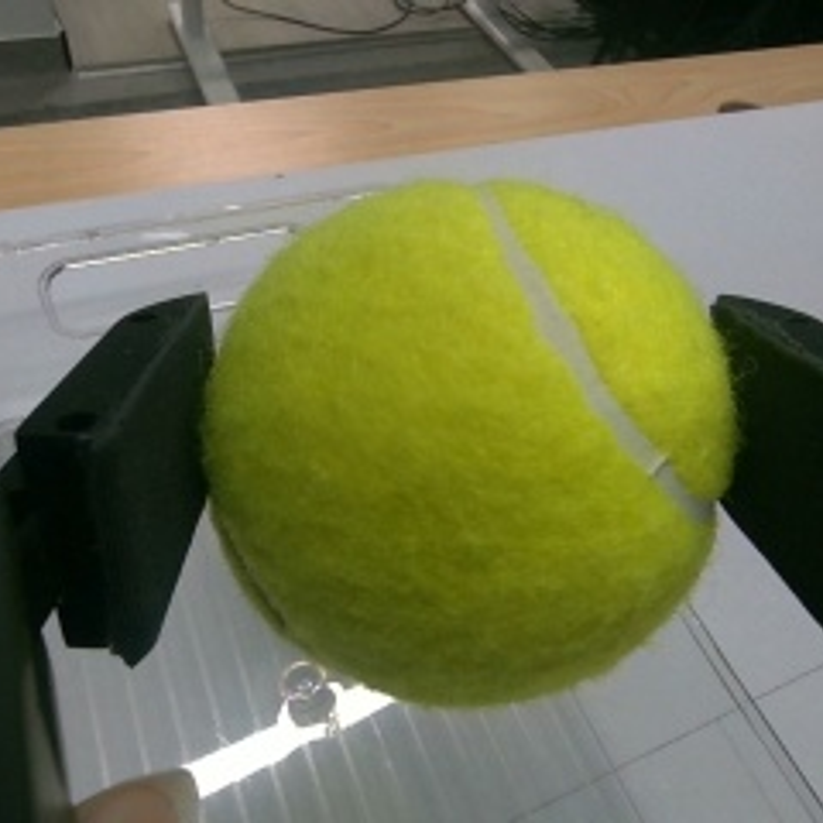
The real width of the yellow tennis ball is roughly 6.7 cm.
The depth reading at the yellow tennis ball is 7.8 cm.
